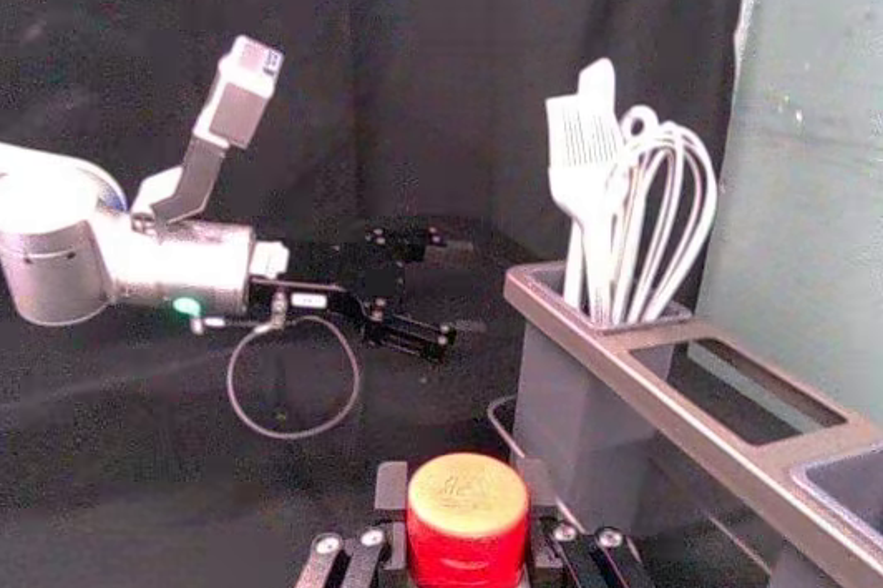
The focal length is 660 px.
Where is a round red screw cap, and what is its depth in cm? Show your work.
Location: (467, 529)
Endpoints: (407, 529), (528, 529)
Span in the image = 528 - 407 = 121 px
True span ≈ 2.4 cm
Depth = focal length × true span / span in the image = 660 × 2.4 / 121 = 13.1 cm
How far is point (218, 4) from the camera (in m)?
0.74
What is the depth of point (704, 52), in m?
0.84
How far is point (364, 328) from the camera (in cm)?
39.9
